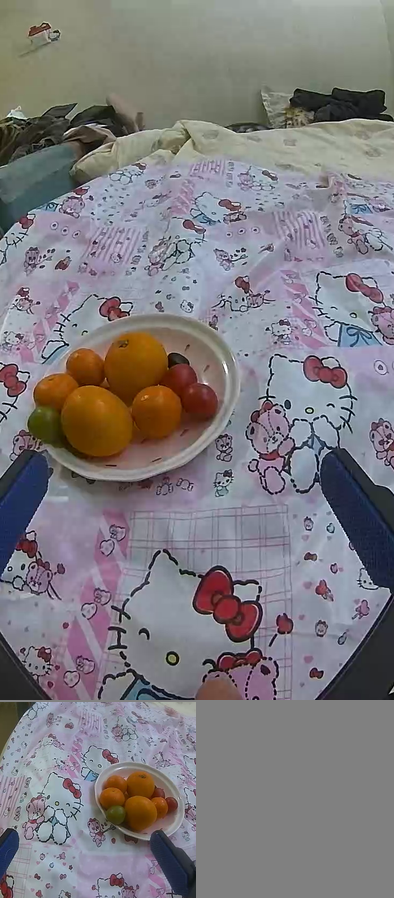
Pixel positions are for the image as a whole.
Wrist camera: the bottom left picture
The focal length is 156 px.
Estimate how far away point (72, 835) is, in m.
0.236
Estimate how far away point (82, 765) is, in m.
0.350
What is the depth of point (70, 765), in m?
0.339
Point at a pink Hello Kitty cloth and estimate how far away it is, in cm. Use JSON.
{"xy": [70, 876], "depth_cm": 19.3}
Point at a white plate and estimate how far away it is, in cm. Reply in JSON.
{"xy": [175, 823], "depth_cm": 26.0}
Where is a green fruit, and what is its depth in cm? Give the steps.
Pixel: (115, 815)
Endpoints: (105, 815), (125, 815)
Size in the image = 125 - 105 = 20 px
Real size ≈ 3.2 cm
Depth = focal length * real size / size in the image = 156 * 3.2 / 20 = 25.0 cm
